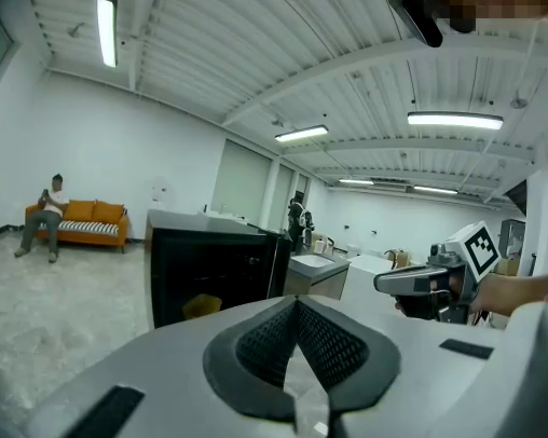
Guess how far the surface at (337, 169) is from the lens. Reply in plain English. Its depth is about 493 centimeters.
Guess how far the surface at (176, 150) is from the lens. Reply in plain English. Its depth is about 295 centimeters.
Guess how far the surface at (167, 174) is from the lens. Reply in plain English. Its depth is about 292 centimeters.
